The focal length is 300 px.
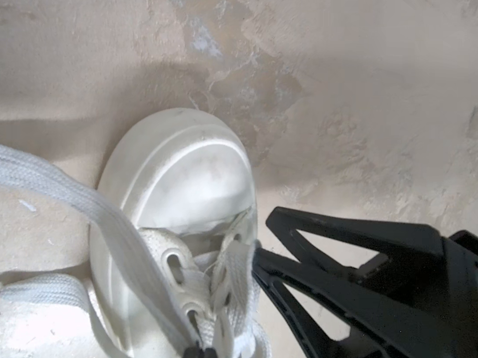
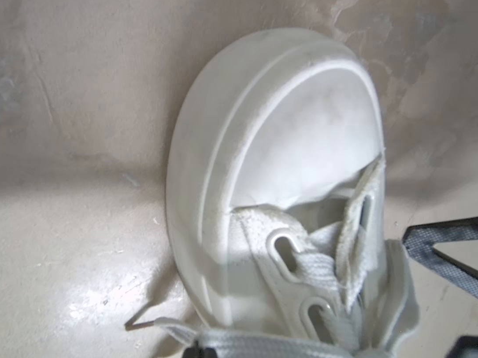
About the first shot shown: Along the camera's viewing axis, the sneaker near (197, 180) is 14.6 cm out.
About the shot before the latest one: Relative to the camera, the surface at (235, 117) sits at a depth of 21.4 cm.
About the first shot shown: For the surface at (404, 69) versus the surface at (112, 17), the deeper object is the surface at (404, 69).
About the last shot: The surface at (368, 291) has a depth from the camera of 12.5 cm.
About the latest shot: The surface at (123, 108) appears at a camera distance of 12.3 cm.
